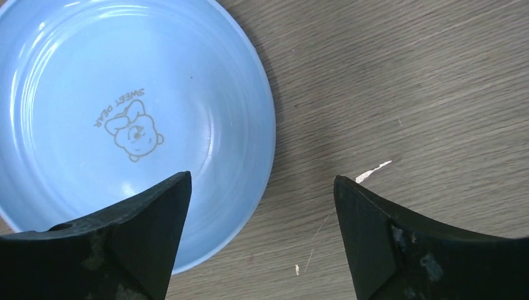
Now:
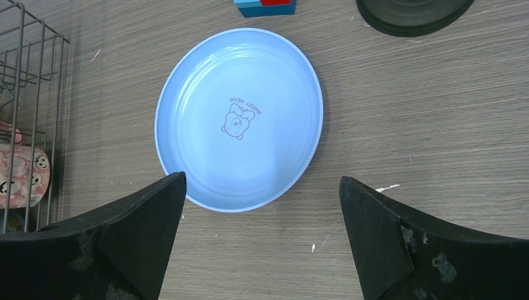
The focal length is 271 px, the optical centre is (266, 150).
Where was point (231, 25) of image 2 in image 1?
out of view
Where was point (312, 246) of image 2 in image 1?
[296, 268]
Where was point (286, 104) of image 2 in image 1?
[200, 83]
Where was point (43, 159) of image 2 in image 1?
out of view
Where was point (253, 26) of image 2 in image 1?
out of view
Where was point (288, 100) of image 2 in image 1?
[202, 75]
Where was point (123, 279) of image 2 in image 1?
on the gripper
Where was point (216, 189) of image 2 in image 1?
hidden
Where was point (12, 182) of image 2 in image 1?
out of view
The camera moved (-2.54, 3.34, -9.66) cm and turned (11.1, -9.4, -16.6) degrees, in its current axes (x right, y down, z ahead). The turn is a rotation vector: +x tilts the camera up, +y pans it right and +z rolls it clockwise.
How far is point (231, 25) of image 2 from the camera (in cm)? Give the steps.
In image 1: out of view, so can't triangulate
Estimated depth: about 33.3 cm
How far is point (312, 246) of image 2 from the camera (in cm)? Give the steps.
In image 1: (296, 268)
Lens distortion: small
Corrected for the turn = (296, 268) rotated by (-11.1, 9.4, 16.6) degrees = (299, 352)
Shift in y = 352 - 246 = 106 px
Pixels from centre = 352 - 150 = 202 px
Depth = (focal length * move down - pixels from centre * move ahead) / shift = (271 * 3.34 - 202 * (-9.66)) / 106 = (905.14 - (-1951.32)) / 106 = 2856.46 / 106 = 26.9 cm
